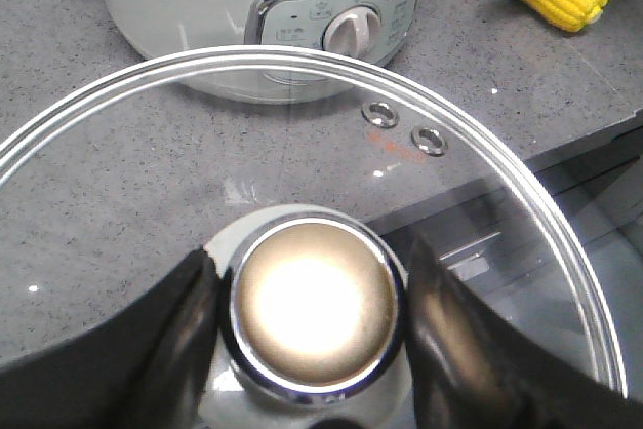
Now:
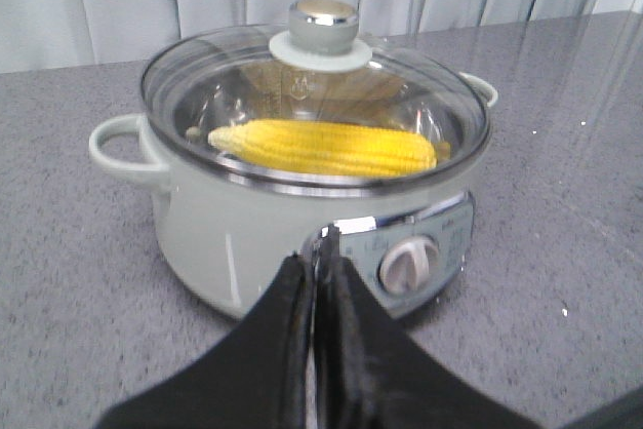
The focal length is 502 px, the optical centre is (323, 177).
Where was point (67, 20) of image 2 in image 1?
out of view
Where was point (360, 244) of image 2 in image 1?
[305, 11]
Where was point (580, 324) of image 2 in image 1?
[505, 101]
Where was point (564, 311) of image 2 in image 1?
[493, 90]
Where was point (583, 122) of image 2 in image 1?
out of view
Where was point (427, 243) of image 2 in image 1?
[369, 13]
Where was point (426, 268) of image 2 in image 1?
[366, 38]
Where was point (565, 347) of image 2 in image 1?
[487, 119]
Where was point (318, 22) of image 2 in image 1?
out of view
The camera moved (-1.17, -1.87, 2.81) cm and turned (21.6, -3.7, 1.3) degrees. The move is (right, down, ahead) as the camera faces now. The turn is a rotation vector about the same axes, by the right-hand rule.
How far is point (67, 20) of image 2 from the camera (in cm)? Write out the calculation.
Match in image 1: out of view, so can't triangulate
Estimated depth ≈ 64.9 cm
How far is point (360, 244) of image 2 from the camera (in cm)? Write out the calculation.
Match in image 1: (305, 11)
Lens distortion: small
Corrected for the turn = (305, 11) rotated by (-21.6, 3.7, -1.3) degrees = (336, 206)
Parallax in y = 206 - 244 = -38 px
Pixels from centre = 206 - 177 = 29 px
Depth = (focal length · move down - pixels from centre · move ahead) / parallax = (502 · (-1.87) - 29 · 2.81) / (-38) = (-938.74 - 81.49) / (-38) = -1020.23 / (-38) = 26.8 cm
